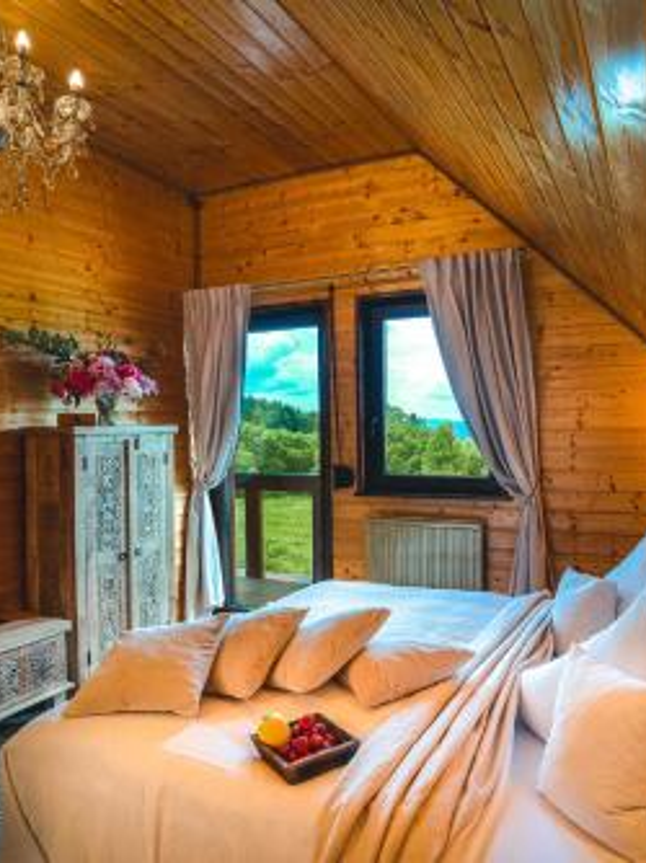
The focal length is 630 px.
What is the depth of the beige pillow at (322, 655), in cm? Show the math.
Endpoints: (282, 690), (369, 607)
Real size ≈ 38.1 cm
Apparent size = sqrt((369 - 282)^2 + (690 - 607)^2) = 120 px
Distance = focal length * real size / apparent size = 630 * 38.1 / 120 = 200.0 cm
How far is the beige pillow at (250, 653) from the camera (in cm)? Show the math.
Endpoints: (206, 692), (306, 608)
Real size ≈ 41.5 cm
Apparent size = sqrt((306 - 206)^2 + (692 - 608)^2) = 131 px
Distance = focal length * real size / apparent size = 630 * 41.5 / 131 = 199.6 cm
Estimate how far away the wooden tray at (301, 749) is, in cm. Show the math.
Endpoints: (266, 764), (349, 732)
Real size ≈ 21.3 cm
Apparent size = sqrt((349 - 266)^2 + (764 - 732)^2) = 89 px
Distance = focal length * real size / apparent size = 630 * 21.3 / 89 = 150.8 cm
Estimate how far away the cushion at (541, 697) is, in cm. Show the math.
Endpoints: (564, 654), (540, 740)
Real size ≈ 23.8 cm
Apparent size = sqrt((564 - 540)^2 + (740 - 654)^2) = 89 px
Distance = focal length * real size / apparent size = 630 * 23.8 / 89 = 168.5 cm
